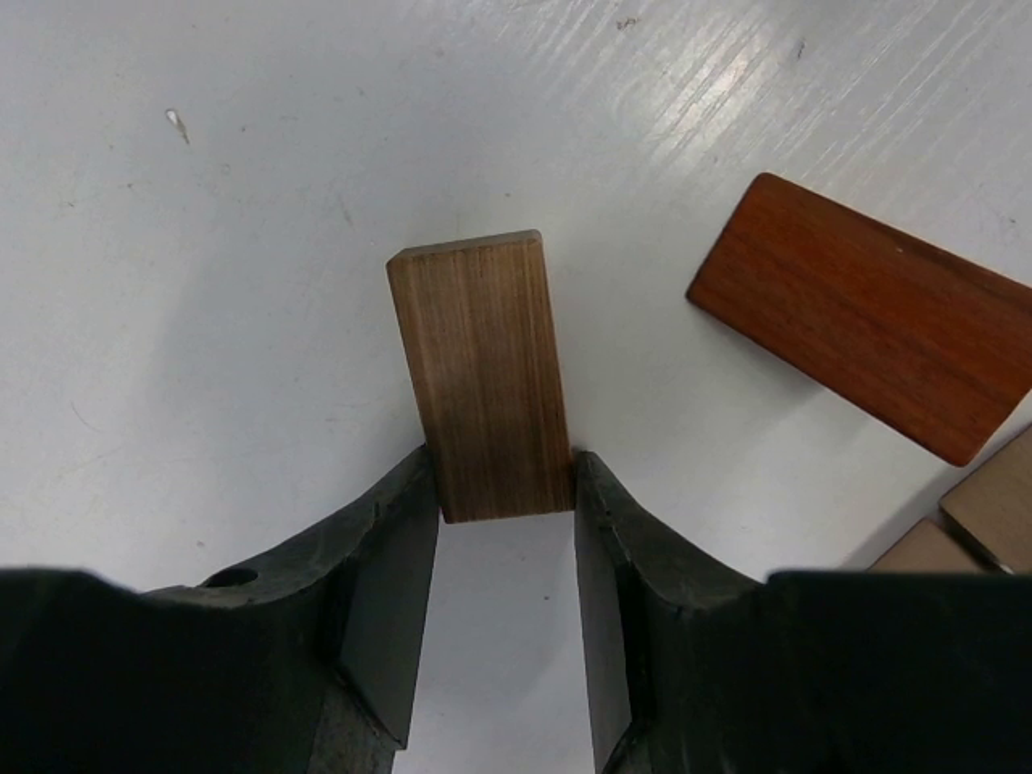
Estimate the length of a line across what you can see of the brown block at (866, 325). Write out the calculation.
True span ~ 2.9 cm
Edges: (829, 387), (918, 240)
Apparent span = sqrt((918 - 829)**2 + (387 - 240)**2) = 172 px
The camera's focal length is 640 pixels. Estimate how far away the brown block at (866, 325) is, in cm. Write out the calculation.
Distance = focal length * true span / apparent span = 640 * 2.9 / 172 = 10.8 cm
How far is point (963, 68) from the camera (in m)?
0.118
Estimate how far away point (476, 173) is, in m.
0.127
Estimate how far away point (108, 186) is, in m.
0.129
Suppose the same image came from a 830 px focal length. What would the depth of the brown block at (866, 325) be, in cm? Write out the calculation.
Distance = focal length * true span / apparent span = 830 * 2.9 / 172 = 14.0 cm
